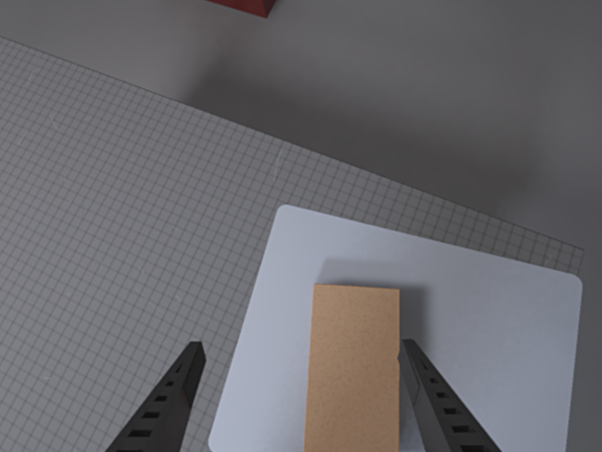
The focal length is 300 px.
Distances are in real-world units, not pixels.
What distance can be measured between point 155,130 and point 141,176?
0.199ft

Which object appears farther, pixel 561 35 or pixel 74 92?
pixel 561 35

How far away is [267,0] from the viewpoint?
1112 millimetres

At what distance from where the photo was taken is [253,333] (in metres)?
0.307

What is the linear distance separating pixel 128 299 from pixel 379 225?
0.930 feet

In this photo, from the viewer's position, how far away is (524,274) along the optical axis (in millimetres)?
294

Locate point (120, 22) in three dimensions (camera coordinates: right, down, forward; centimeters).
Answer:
(-72.6, -81.6, 122.3)

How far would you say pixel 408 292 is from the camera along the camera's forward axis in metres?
0.301

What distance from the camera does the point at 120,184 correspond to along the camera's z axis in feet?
1.177

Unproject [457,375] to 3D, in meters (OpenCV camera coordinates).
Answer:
(0.148, 0.142, 0.281)

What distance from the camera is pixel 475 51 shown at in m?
1.046

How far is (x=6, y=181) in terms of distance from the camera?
1.228ft

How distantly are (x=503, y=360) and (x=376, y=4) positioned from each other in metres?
1.280

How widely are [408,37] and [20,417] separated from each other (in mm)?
1353

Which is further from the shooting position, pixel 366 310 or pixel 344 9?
pixel 344 9

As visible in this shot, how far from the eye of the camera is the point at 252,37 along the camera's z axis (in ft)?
3.766

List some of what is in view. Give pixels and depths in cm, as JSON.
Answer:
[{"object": "box", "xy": [354, 375], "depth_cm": 26.7}]

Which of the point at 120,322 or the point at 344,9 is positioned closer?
the point at 120,322
